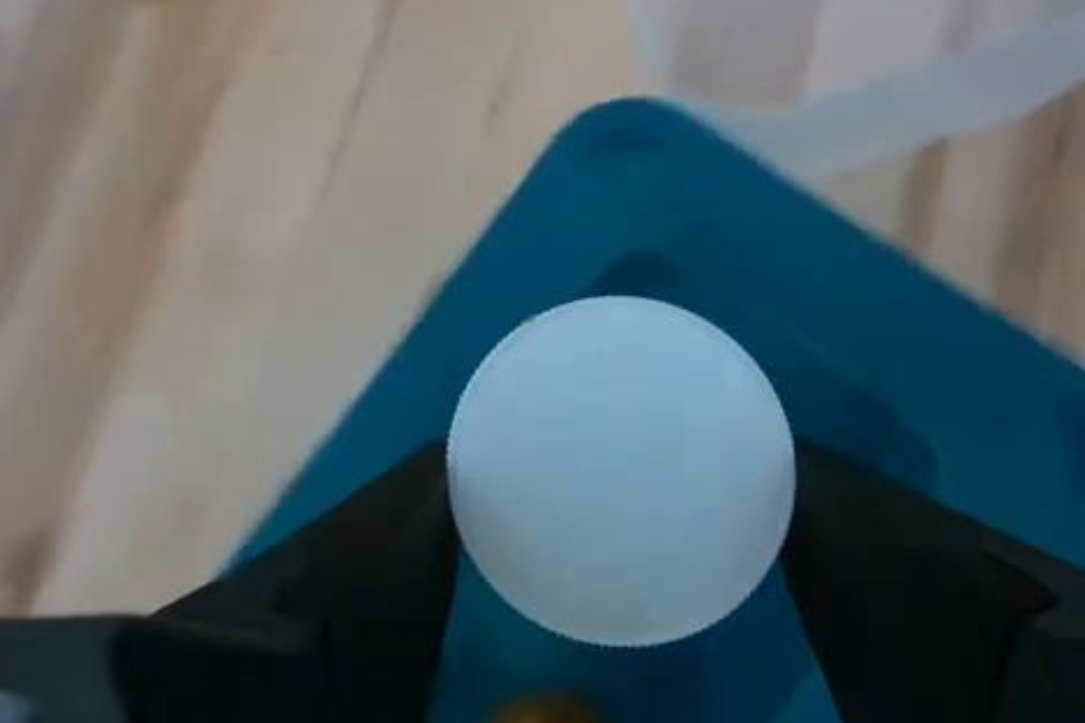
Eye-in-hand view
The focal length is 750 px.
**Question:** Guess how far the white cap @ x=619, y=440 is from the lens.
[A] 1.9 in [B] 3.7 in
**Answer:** B

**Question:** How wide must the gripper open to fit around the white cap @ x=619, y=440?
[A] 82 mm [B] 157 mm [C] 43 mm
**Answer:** C

